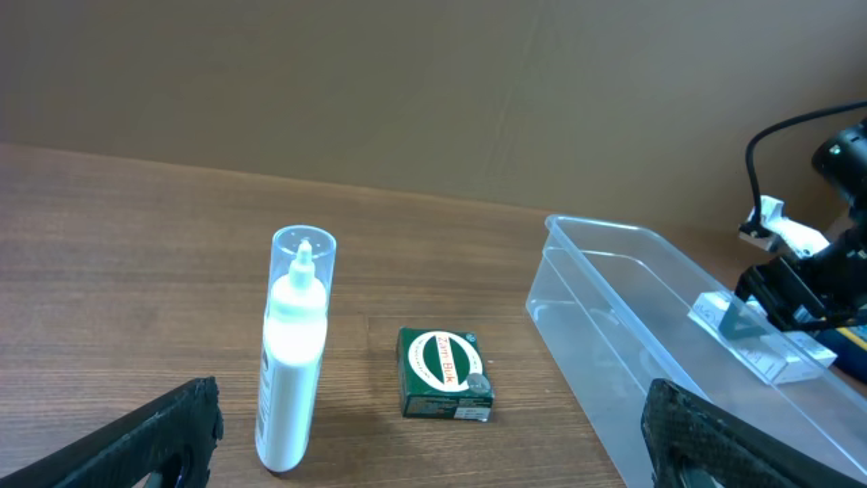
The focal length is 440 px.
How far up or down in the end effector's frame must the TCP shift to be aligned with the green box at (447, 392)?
15.0 cm down

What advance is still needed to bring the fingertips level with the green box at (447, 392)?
15.4 cm

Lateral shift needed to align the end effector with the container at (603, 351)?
12.5 cm right

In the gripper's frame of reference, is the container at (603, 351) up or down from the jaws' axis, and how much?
14.1 cm down

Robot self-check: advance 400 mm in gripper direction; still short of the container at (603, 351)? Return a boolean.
false

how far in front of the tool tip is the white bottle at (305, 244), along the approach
11.3 cm

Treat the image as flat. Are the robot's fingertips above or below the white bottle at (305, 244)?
below

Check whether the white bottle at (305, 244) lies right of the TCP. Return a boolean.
false

